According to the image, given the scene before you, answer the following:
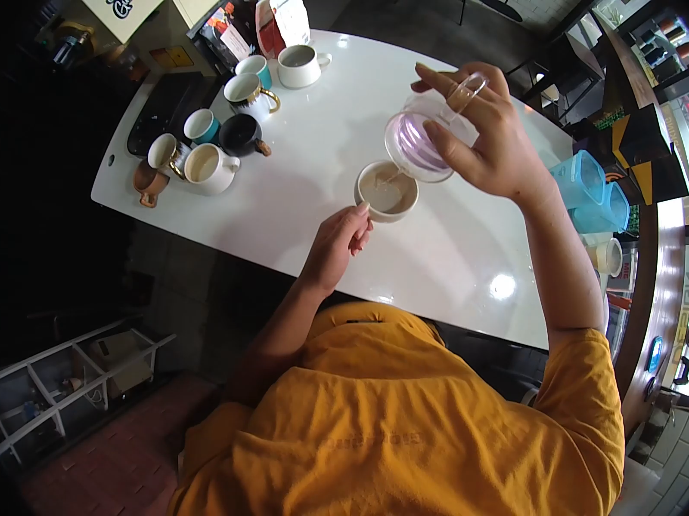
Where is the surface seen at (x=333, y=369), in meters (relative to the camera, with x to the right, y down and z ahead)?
(-0.014, 0.131, 0.293)

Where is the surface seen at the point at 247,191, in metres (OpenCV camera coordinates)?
(-0.188, -0.129, 0.478)

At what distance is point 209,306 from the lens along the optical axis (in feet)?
4.726

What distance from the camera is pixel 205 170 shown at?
466 millimetres

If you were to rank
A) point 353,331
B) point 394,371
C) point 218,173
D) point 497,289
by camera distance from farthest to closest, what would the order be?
point 497,289, point 218,173, point 353,331, point 394,371

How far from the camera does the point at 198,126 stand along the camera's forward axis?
427 millimetres

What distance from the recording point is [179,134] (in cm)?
43.1

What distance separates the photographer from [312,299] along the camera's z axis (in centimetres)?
31.3

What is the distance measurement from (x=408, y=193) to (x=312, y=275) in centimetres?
17.8

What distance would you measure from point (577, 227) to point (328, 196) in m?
0.611

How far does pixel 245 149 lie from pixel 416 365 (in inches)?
18.92

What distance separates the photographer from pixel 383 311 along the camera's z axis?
43.2 centimetres

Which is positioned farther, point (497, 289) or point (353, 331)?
point (497, 289)

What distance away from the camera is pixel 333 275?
304 millimetres

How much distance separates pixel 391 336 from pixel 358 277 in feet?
0.525

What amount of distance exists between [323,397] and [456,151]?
244 mm

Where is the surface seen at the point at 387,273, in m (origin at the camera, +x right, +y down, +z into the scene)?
(0.078, 0.029, 0.479)

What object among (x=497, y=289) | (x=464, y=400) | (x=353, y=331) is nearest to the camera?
(x=464, y=400)

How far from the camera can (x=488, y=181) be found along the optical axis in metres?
0.189

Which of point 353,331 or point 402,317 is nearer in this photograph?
point 353,331

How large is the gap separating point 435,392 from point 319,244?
20.4 cm

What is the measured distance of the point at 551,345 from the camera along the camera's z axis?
0.263m
